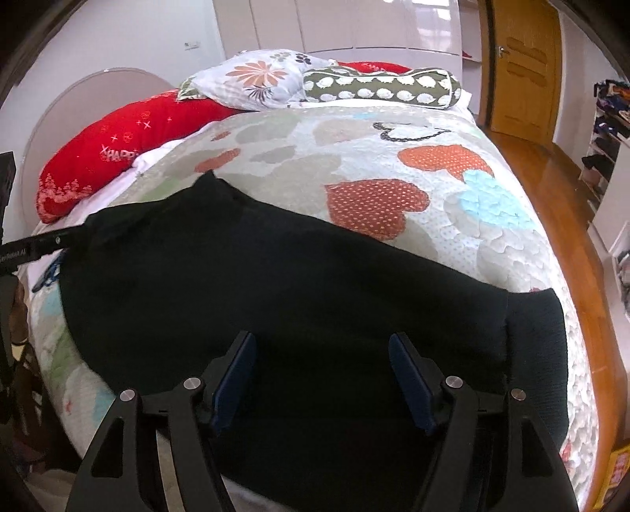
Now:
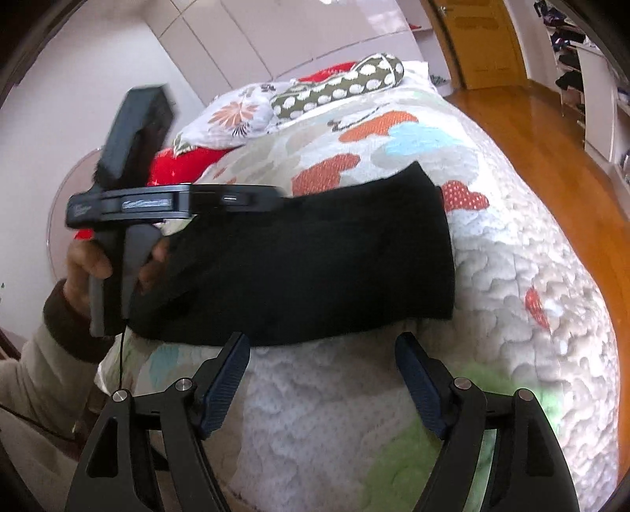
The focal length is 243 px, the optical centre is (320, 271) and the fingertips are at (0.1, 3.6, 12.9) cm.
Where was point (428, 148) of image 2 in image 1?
[508, 223]
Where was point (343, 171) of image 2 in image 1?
[408, 211]
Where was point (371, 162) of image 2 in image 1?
[445, 215]
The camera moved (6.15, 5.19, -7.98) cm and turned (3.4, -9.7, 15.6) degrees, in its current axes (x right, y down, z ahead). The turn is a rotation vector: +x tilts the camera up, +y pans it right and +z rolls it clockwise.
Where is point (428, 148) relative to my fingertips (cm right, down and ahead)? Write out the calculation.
In image 1: (508, 223)
Lens distortion: too large to triangulate
Estimated depth ~ 22.1 cm
Right of the camera ~ 11.8 cm
Down from the camera ~ -13.5 cm
Offset = (right, down, depth) - fingertips = (11.8, -13.5, 22.1) - (0.1, 3.6, 12.9) = (11.7, -17.1, 9.2) cm
Between the fingers? no
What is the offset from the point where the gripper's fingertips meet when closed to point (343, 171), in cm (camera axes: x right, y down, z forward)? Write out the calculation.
In image 1: (408, 211)
Lens distortion: small
With the camera's turn undone = (408, 211) rotated by (-3.4, 9.7, -15.6) degrees = (436, 194)
Disparity in x = 436 - 343 = 93 px
Pixels from centre = 436 - 320 = 116 px
Depth = (focal length * move right - pixels from centre * move ahead) / disparity = (243 * 6.15 - 116 * (-7.98)) / 93 = (1494.45 - (-925.68)) / 93 = 2420.13 / 93 = 26.0 cm
Right of the camera ~ 2.6 cm
Down from the camera ~ -11.5 cm
Offset = (right, down, depth) - fingertips = (2.6, -11.5, 26.0) - (0.1, 3.6, 12.9) = (2.5, -15.1, 13.1) cm
Between the fingers? no
